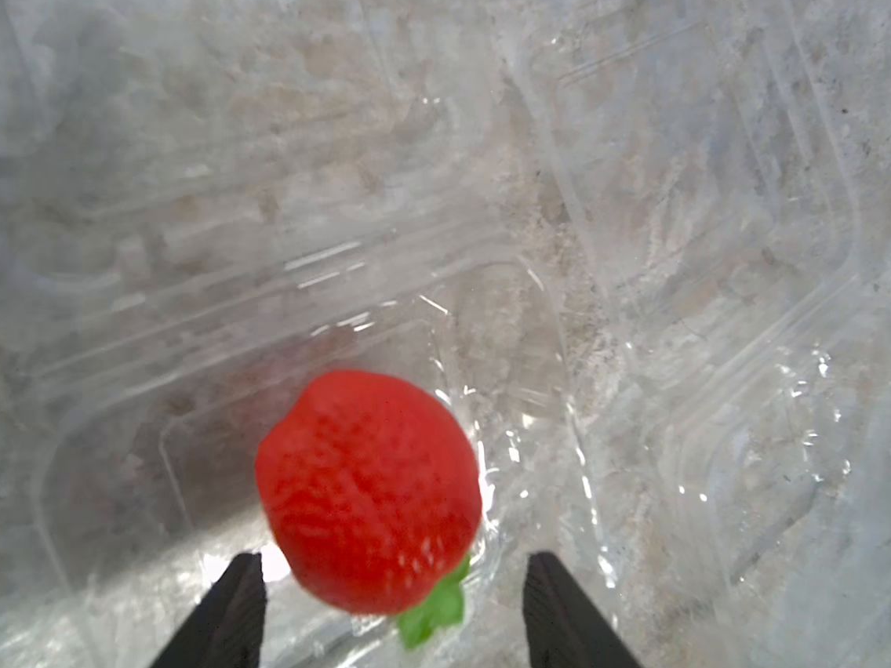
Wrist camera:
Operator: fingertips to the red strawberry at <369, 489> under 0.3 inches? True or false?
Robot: false
